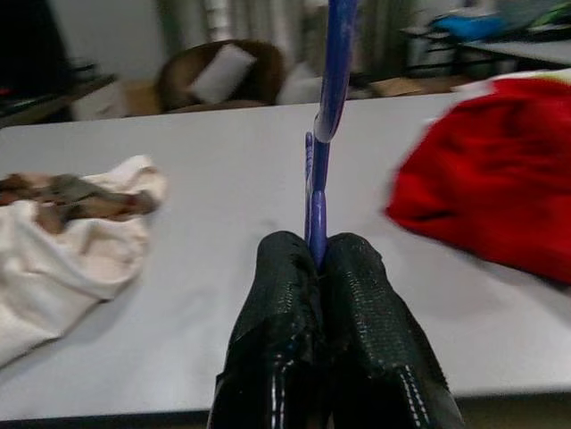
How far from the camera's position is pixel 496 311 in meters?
0.263

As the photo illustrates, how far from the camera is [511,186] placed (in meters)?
0.275

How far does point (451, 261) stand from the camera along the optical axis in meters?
0.312

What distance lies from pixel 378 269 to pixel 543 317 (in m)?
0.250

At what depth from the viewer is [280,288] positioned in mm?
67

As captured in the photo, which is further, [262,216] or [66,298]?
[262,216]

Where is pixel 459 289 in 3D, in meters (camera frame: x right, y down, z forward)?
(0.141, 0.063, 0.285)

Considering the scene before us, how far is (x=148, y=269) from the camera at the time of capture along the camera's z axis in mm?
339

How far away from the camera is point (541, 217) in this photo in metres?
0.260

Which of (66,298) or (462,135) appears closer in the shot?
(66,298)

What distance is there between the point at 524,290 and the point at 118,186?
1.404 ft

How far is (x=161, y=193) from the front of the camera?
454mm

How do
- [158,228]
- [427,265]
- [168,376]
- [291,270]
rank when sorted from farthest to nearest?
1. [158,228]
2. [427,265]
3. [168,376]
4. [291,270]

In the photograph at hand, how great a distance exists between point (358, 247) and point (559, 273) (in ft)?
0.819

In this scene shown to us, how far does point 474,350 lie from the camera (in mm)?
238

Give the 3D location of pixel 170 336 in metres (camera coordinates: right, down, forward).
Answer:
(-0.085, 0.094, 0.269)

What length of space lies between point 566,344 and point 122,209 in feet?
1.269

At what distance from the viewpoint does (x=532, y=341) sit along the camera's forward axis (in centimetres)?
24.0

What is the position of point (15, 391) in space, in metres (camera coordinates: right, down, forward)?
(-0.178, 0.120, 0.240)

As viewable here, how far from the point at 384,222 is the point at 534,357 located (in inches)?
6.86

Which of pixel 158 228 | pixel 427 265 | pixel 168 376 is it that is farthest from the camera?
pixel 158 228

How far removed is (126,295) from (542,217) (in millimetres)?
335
